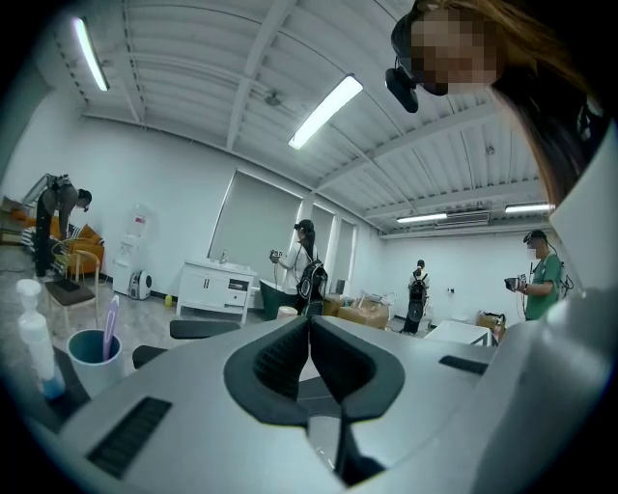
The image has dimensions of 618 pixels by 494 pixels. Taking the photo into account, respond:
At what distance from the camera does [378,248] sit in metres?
5.483

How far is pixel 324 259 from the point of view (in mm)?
4197

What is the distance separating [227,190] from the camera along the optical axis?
276.3 cm

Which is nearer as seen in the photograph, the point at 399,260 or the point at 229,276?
the point at 229,276

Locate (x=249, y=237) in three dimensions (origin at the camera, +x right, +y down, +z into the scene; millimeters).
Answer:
(-1323, -166, 3074)

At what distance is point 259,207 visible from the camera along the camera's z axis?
3.207m

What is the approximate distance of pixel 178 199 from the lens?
218.9cm

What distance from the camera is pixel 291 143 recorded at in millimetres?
1925

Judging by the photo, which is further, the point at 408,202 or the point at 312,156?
the point at 408,202

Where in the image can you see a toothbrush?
(110, 326)

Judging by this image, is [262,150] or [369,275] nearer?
[262,150]

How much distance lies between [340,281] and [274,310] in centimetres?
266.7

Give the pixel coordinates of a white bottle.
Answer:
(38,337)

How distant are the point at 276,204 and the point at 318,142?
1.716m

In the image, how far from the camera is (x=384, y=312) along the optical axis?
2.676 meters

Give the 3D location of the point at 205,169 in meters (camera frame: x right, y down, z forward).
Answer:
(-2.182, -1.593, 2.463)

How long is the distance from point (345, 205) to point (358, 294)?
306.0 centimetres

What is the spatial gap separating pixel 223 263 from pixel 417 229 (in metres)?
5.869

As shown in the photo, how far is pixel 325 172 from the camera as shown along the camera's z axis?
3139 millimetres
